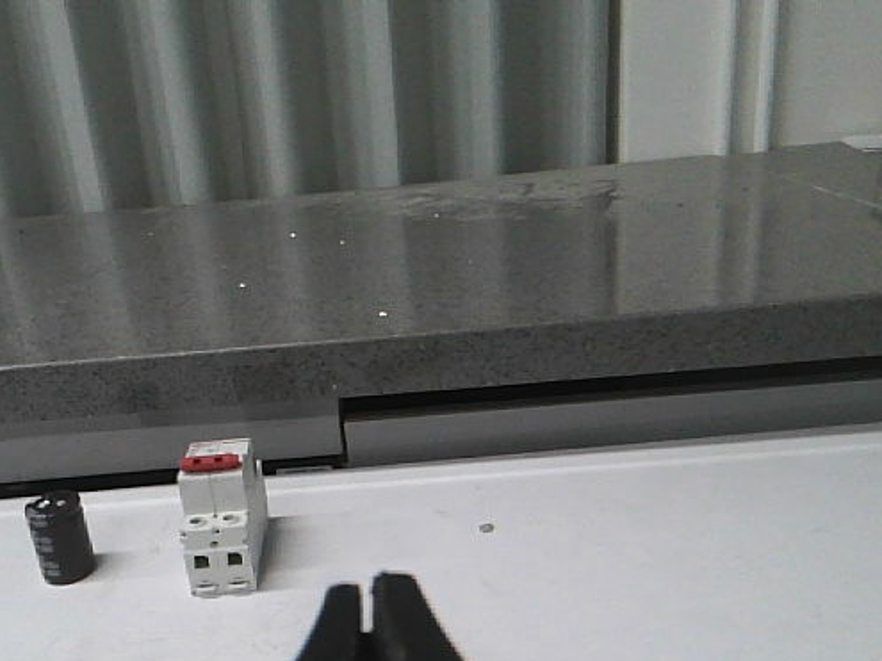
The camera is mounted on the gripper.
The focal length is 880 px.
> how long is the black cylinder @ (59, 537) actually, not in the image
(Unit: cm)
I'd say 5.2 cm.
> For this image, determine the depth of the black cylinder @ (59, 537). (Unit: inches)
Maybe 19.2 in.
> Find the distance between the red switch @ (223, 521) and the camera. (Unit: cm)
The depth is 46.2 cm.
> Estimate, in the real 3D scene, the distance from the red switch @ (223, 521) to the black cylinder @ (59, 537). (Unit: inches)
Roughly 3.9 in in a straight line.
